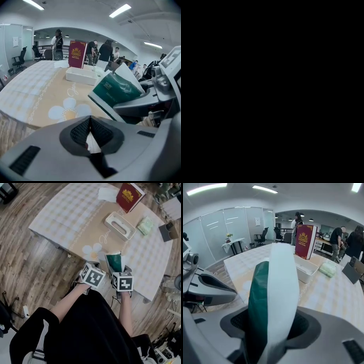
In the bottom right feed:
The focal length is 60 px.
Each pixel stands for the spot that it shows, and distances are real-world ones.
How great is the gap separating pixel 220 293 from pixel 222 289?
0.049 ft

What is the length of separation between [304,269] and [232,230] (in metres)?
3.477

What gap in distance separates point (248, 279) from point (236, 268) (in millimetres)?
172

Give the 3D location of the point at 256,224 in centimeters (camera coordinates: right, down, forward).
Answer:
(-96.7, -280.5, 283.9)

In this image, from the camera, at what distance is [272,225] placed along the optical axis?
3.581 m

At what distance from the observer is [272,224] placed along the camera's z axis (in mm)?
3569

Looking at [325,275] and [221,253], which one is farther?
[221,253]

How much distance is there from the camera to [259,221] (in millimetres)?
2874

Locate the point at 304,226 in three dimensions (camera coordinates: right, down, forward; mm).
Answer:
(234, -351, 356)

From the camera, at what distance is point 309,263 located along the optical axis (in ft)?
1.110

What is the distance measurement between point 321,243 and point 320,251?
457mm

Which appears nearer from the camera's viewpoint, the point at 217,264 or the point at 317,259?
the point at 317,259

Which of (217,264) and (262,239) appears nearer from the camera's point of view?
(217,264)

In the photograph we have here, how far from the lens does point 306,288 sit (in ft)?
0.862

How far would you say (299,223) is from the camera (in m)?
1.716

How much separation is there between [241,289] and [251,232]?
12.149 ft

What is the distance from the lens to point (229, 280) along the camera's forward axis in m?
1.353

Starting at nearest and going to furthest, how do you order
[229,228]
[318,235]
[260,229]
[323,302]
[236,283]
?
1. [323,302]
2. [236,283]
3. [229,228]
4. [318,235]
5. [260,229]

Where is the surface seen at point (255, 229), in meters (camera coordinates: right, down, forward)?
(-1.007, -2.564, 2.977)

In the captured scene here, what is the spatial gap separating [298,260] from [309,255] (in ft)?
0.504

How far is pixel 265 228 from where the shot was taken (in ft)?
9.819

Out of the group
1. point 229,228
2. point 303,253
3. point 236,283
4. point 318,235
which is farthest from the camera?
point 318,235

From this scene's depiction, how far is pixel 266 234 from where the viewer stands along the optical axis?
3697 millimetres
